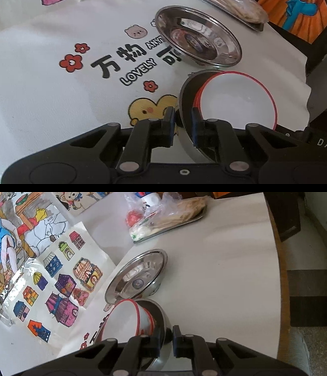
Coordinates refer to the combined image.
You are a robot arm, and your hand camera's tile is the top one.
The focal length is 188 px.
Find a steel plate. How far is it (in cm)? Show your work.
Pixel: (198, 37)
Opposite edges: (157, 11), (240, 60)
Size in pixels = √((240 − 157)² + (60 − 11)²) = 96 px
Real size ≈ 16.3 cm
Depth = focal length × real size ÷ size in pixels = 188 × 16.3 ÷ 96 = 31.9 cm
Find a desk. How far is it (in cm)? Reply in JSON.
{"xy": [44, 95], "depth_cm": 16.4}
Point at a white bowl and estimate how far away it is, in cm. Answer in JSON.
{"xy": [237, 100], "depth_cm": 19.8}
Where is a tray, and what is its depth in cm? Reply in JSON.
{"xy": [220, 5], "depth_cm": 51.7}
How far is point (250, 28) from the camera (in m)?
0.52
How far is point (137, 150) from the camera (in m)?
0.07
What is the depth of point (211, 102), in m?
0.19
